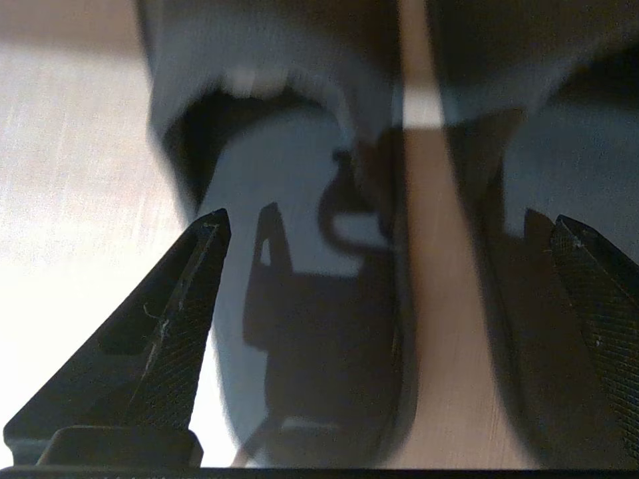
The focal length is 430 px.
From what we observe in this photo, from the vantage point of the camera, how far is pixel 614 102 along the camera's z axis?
0.521ft

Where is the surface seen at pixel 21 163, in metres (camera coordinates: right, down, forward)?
(-0.129, -0.033, 0.199)

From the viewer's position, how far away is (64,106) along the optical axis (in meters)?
0.198

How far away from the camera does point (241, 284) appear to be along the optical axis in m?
0.176

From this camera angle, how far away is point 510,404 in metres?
0.160

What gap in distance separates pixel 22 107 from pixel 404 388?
0.668 ft

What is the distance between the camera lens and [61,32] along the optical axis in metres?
0.200

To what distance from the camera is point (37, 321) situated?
19.4 cm

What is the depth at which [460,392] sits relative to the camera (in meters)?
0.164

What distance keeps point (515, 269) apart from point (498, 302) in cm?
1.5

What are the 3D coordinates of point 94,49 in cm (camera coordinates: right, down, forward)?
(-9.7, -8.3, 19.7)

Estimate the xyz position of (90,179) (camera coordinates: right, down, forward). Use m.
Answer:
(-0.098, -0.026, 0.194)

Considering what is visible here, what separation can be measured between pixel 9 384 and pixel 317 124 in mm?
170

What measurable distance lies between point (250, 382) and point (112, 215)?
0.092 meters

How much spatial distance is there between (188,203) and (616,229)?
0.172 metres

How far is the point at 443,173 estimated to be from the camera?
0.556ft

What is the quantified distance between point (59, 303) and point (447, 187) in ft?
0.559

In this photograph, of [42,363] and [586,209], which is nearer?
[586,209]

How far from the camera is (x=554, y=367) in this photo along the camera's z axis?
0.505 ft

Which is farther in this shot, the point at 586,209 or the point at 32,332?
the point at 32,332
